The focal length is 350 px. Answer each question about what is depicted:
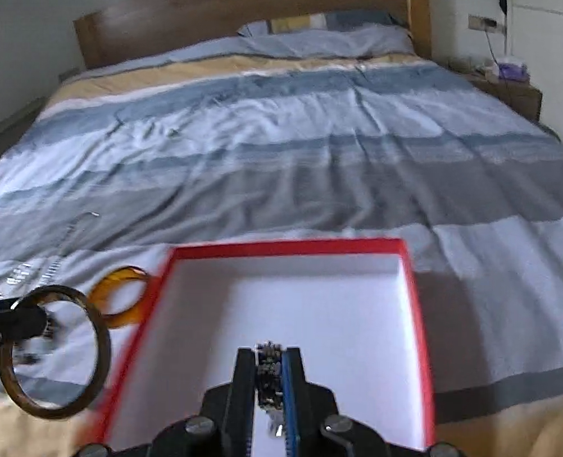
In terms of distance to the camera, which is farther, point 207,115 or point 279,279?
point 207,115

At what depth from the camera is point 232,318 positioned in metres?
0.281

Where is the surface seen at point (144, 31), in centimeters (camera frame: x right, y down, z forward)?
(-70.5, -107.2, 151.8)

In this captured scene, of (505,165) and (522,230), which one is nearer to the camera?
(522,230)

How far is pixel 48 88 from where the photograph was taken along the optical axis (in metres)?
1.735

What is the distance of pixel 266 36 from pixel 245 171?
115.2 cm

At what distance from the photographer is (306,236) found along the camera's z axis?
0.349m

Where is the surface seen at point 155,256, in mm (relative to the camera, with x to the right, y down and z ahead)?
(-140, 30, 364)

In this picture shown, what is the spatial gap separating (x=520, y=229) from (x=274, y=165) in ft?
1.111

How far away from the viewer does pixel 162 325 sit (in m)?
0.269

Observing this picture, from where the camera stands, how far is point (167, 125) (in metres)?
0.771

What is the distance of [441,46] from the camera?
4.946ft

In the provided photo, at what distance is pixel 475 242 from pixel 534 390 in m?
0.166

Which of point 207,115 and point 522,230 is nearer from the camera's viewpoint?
point 522,230

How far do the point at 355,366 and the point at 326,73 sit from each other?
1.013 meters

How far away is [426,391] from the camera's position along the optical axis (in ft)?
0.558

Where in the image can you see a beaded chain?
(268, 376)

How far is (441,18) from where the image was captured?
1423 mm

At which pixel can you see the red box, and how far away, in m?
(420, 339), 0.199 m
